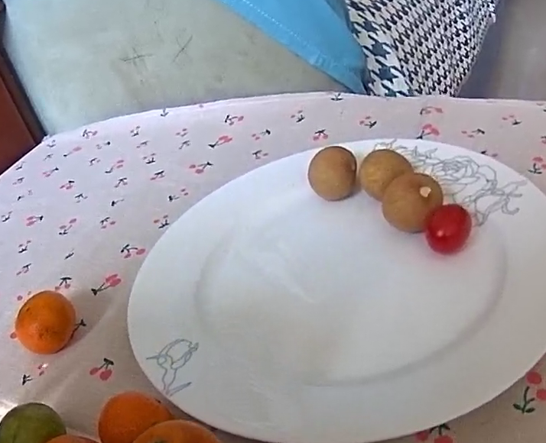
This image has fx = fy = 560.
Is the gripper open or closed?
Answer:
No gripper is visible in the photo, so its state can't be determined.
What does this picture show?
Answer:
A table with a cherry-patterned cloth holds a large plate with several small round fruits on it, with more fruit beside it and fabrics in the background.
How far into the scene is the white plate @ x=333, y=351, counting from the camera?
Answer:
Approximately 21.9 cm.
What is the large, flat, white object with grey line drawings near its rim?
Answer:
A plate
